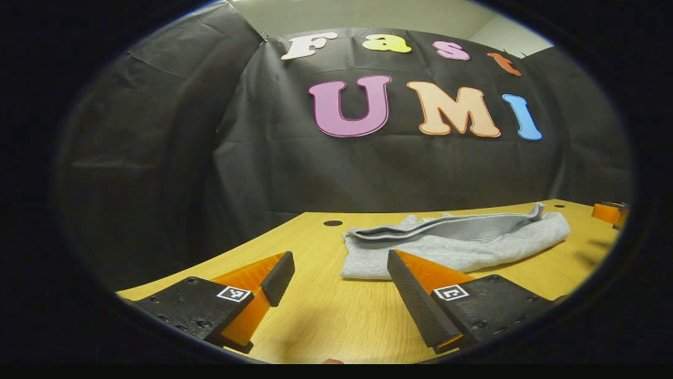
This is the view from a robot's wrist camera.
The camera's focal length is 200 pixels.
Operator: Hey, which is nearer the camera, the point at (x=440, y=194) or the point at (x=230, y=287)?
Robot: the point at (x=230, y=287)
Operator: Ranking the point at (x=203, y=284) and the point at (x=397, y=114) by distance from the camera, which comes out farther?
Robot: the point at (x=397, y=114)
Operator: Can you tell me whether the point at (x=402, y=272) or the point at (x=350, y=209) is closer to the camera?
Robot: the point at (x=402, y=272)
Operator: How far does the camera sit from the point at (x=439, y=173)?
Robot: around 64.6 cm
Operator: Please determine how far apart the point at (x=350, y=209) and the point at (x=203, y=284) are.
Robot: around 67.2 cm
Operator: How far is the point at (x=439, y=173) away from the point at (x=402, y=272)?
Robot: around 65.3 cm
